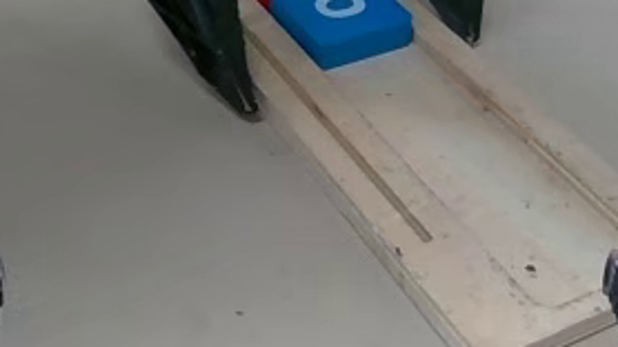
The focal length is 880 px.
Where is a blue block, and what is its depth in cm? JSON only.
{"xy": [345, 18], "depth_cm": 24.6}
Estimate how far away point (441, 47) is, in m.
0.244
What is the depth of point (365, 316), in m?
0.177
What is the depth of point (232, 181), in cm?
20.9
